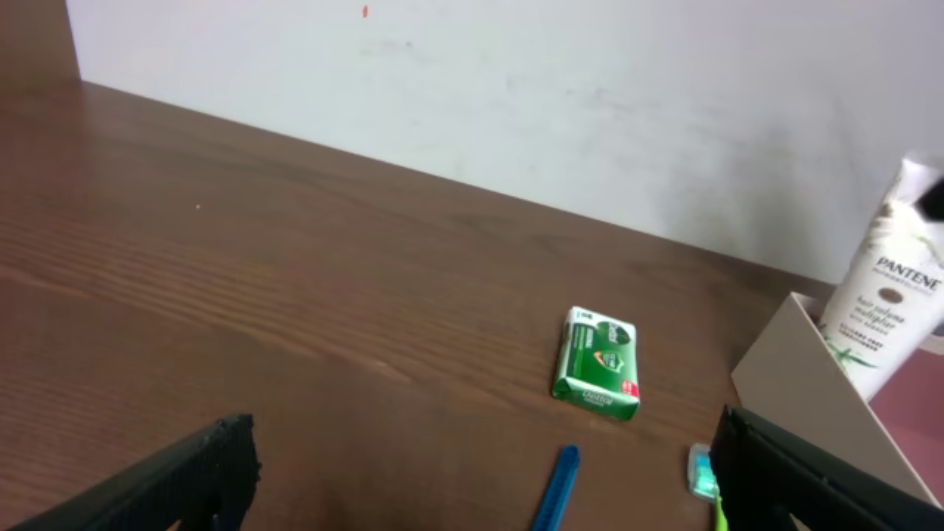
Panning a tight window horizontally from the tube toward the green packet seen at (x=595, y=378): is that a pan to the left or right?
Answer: Left
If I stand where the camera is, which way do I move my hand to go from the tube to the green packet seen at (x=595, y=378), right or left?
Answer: Left
